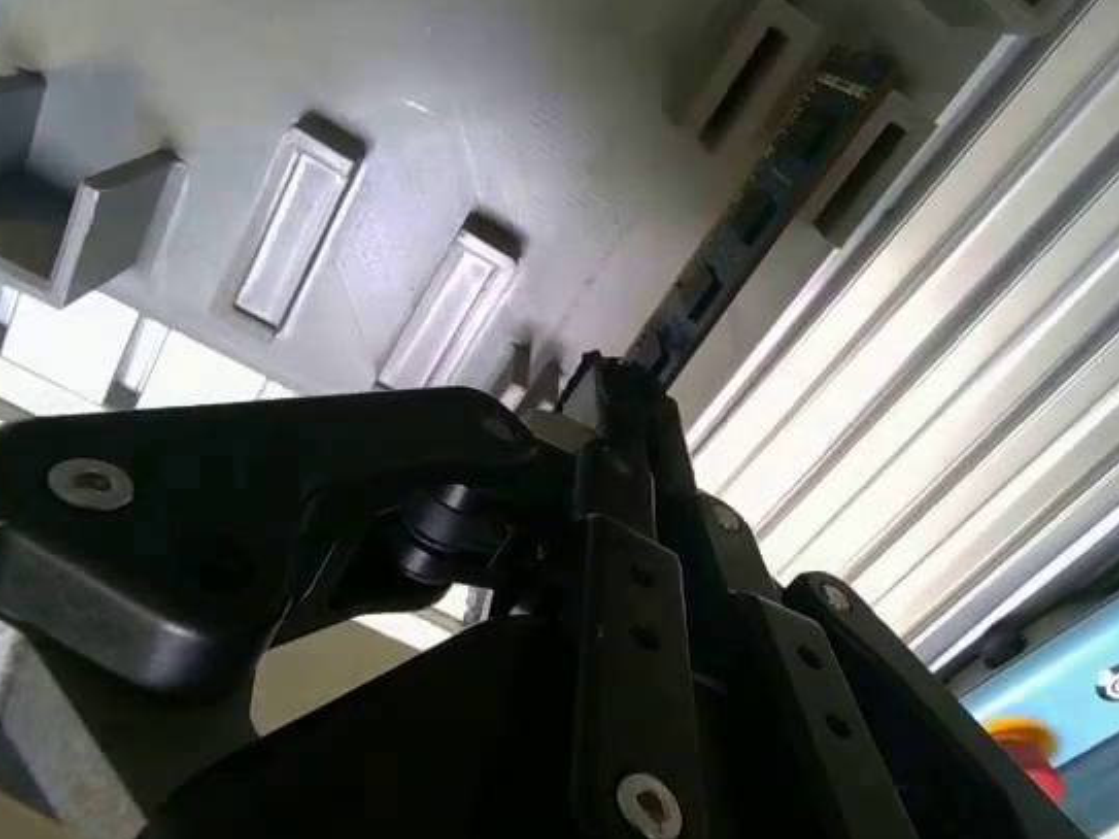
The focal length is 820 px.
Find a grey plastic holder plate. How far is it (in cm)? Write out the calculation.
Position in the image: (299, 207)
Edge pixels: (248, 333), (332, 124)
Span in the image = √((332 − 248)² + (333 − 124)²) = 225 px
Real span ≈ 6.0 cm
Depth = focal length × real span ÷ span in the image = 820 × 6.0 ÷ 225 = 21.9 cm
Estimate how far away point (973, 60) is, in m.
0.202
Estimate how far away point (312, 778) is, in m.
0.062
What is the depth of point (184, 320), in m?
0.230
